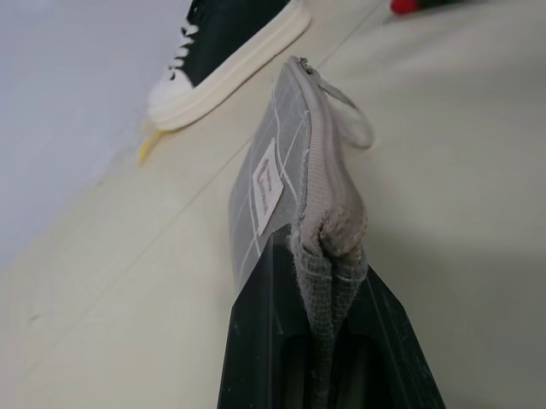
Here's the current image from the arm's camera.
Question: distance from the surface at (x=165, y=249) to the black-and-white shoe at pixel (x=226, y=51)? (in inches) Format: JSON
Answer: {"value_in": 10.8}

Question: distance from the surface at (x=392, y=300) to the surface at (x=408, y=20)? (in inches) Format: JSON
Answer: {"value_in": 13.0}

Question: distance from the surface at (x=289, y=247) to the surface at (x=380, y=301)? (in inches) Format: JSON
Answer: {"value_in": 0.8}

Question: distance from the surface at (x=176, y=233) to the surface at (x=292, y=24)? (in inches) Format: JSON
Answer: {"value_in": 12.4}

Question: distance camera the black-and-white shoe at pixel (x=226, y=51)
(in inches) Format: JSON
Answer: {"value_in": 17.0}

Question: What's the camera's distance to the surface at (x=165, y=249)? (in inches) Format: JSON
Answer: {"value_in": 11.7}

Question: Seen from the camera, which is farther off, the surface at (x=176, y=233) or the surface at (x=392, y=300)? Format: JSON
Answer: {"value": "surface at (x=176, y=233)"}

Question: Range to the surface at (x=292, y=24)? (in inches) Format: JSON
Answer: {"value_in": 17.2}

